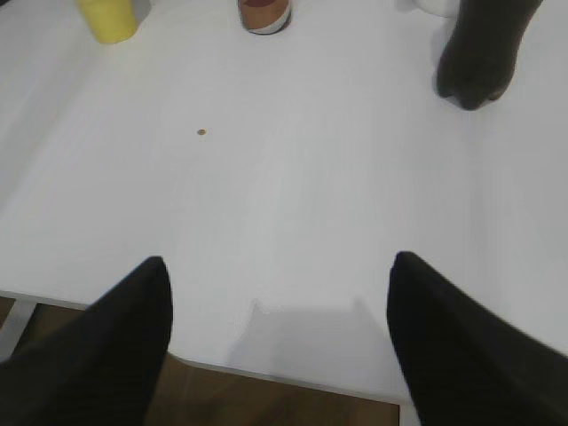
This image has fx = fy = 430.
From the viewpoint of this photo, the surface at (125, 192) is 12 in away.
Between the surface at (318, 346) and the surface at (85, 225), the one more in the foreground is the surface at (318, 346).
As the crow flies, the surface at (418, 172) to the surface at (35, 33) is 16 in.
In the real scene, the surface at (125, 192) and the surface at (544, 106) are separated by 13 in, point to point.
